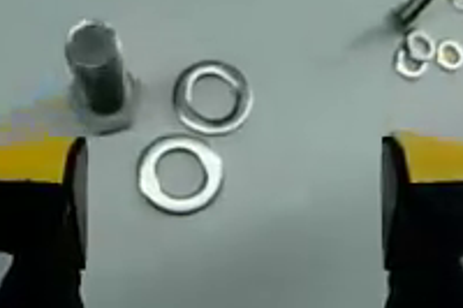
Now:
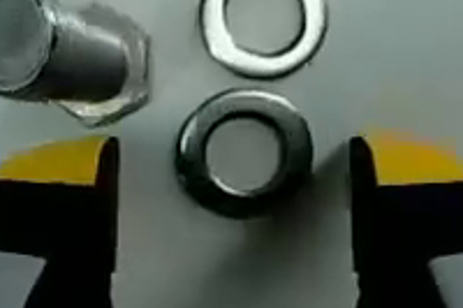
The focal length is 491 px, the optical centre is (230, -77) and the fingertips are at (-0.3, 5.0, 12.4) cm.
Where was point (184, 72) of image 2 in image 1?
[155, 116]
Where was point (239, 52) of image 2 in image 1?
[193, 113]
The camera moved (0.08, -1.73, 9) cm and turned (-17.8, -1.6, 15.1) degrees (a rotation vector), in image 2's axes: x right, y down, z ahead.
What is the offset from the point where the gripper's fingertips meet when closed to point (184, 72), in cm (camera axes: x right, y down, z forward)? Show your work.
Match in image 1: (155, 116)
Lens distortion: too large to triangulate
Depth ≈ 13.4 cm
Right of the camera = (x − centre x) × depth ÷ focal length = (184 − 230) × 13.4 ÷ 491 = -1.3 cm
Down from the camera = (y − centre y) × depth ÷ focal length = (72 − (-77)) × 13.4 ÷ 491 = 4.1 cm
From the fingertips = (right, down, depth) − fingertips = (-1.3, 4.1, 13.4) − (-0.3, 5.0, 12.4) = (-1.0, -0.9, 1.0) cm
Between the fingers? maybe
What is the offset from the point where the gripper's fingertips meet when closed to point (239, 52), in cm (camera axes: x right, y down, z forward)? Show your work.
Match in image 1: (193, 113)
Lens distortion: too large to triangulate
Depth ≈ 13.4 cm
Right of the camera = (x − centre x) × depth ÷ focal length = (239 − 230) × 13.4 ÷ 491 = 0.2 cm
Down from the camera = (y − centre y) × depth ÷ focal length = (52 − (-77)) × 13.4 ÷ 491 = 3.5 cm
From the fingertips = (right, down, depth) − fingertips = (0.2, 3.5, 13.4) − (-0.3, 5.0, 12.4) = (0.5, -1.5, 1.0) cm
Between the fingers? maybe
